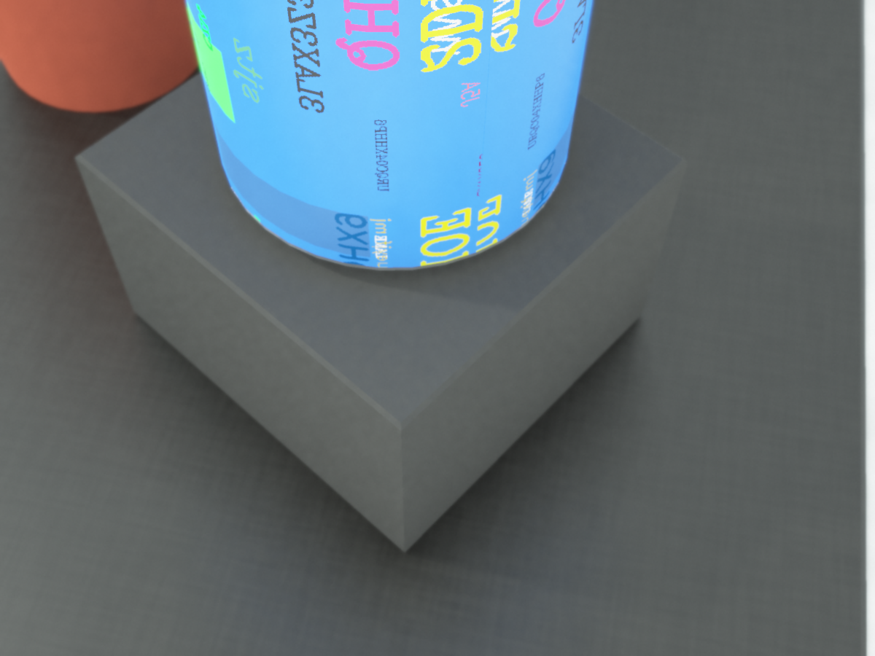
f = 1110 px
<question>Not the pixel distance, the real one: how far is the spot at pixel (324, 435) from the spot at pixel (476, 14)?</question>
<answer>9.4 centimeters.</answer>
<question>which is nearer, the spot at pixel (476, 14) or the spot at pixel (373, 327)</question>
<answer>The spot at pixel (476, 14).</answer>
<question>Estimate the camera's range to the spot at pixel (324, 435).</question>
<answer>21.3 centimeters.</answer>
